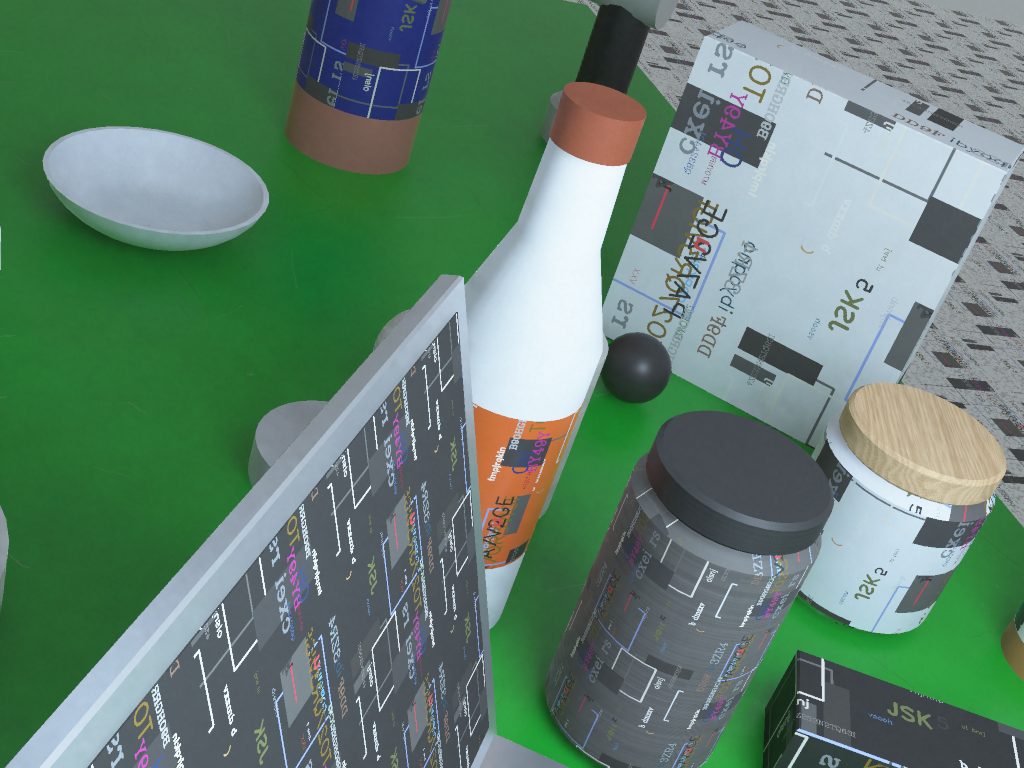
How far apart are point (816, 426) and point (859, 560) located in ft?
0.521

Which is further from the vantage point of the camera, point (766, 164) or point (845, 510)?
point (766, 164)

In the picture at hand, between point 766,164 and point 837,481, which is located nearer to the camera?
point 837,481

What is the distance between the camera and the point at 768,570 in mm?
467

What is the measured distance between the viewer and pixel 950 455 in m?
0.611

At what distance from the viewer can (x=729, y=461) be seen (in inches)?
18.98

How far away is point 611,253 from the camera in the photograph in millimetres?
912

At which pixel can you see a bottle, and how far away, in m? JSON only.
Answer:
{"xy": [543, 321], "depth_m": 0.484}

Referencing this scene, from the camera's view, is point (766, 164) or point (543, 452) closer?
point (543, 452)

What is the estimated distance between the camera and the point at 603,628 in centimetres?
50.1

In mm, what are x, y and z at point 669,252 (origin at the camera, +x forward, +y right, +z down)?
(772, 90, -75)

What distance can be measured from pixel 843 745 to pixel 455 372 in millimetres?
226

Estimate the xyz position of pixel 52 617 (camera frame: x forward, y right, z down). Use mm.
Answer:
(511, -174, 88)

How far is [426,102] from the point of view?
40.90 inches

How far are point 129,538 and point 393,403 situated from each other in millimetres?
226

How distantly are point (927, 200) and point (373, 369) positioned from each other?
0.419m

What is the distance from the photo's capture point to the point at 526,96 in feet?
3.646

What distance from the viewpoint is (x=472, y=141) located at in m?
1.002

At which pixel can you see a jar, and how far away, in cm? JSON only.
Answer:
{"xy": [898, 505], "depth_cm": 60.2}
